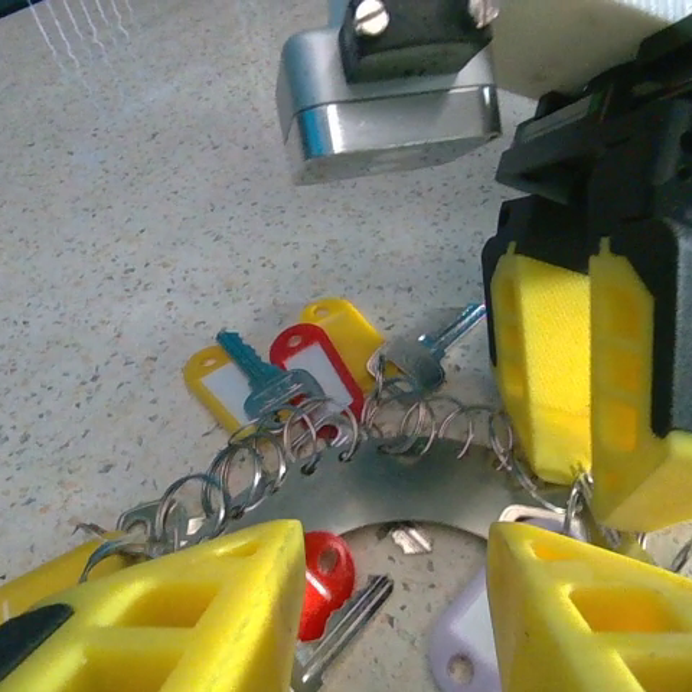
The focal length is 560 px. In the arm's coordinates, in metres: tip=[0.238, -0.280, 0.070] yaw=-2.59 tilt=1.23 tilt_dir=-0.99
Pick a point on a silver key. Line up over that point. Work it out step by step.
Silver key: at (346, 623)
Spot straight below the gripper: (410, 650)
Offset right in the picture ≈ -0.015 m
Offset up in the picture ≈ 0.006 m
Picture right, in the arm's axes = (cos(yaw), sin(yaw)) = (cos(-2.59), sin(-2.59)) = (-0.852, -0.524)
Picture up, in the arm's axes = (-sin(yaw), cos(yaw)) = (0.524, -0.852)
Move = offset right * picture right + offset up * picture up = -0.015 * (-0.852, -0.524) + 0.006 * (0.524, -0.852) = (0.016, 0.003) m
Target = tip + move = (0.238, -0.280) + (0.016, 0.003) = (0.254, -0.277) m
Distance to move = sqrt(0.016^2 + 0.003^2) = 0.016 m
Already lined up (within 0.02 m)? 0.016 < 0.02, so yes
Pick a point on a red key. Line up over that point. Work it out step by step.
Red key: at (330, 562)
Spot straight below the gripper: (410, 650)
Offset right in the picture ≈ -0.020 m
Offset up in the picture ≈ 0.019 m
Picture right, in the arm's axes = (cos(yaw), sin(yaw)) = (cos(-2.59), sin(-2.59)) = (-0.852, -0.524)
Picture up, in the arm's axes = (-sin(yaw), cos(yaw)) = (0.524, -0.852)
Move = offset right * picture right + offset up * picture up = -0.020 * (-0.852, -0.524) + 0.019 * (0.524, -0.852) = (0.027, -0.006) m
Target = tip + move = (0.238, -0.280) + (0.027, -0.006) = (0.265, -0.286) m
Distance to move = sqrt(0.027^2 + (-0.006)^2) = 0.028 m
Already lined up (within 0.02 m)? 0.028 >= 0.02, so no
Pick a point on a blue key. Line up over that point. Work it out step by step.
Blue key: at (276, 388)
Spot straight below the gripper: (410, 650)
Offset right in the picture ≈ -0.042 m
Offset up in the picture ≈ 0.076 m
Picture right, in the arm's axes = (cos(yaw), sin(yaw)) = (cos(-2.59), sin(-2.59)) = (-0.852, -0.524)
Picture up, in the arm's axes = (-sin(yaw), cos(yaw)) = (0.524, -0.852)
Move = offset right * picture right + offset up * picture up = -0.042 * (-0.852, -0.524) + 0.076 * (0.524, -0.852) = (0.076, -0.043) m
Target = tip + move = (0.238, -0.280) + (0.076, -0.043) = (0.314, -0.323) m
Distance to move = sqrt(0.076^2 + (-0.043)^2) = 0.087 m
Already lined up (within 0.02 m)? 0.087 >= 0.02, so no
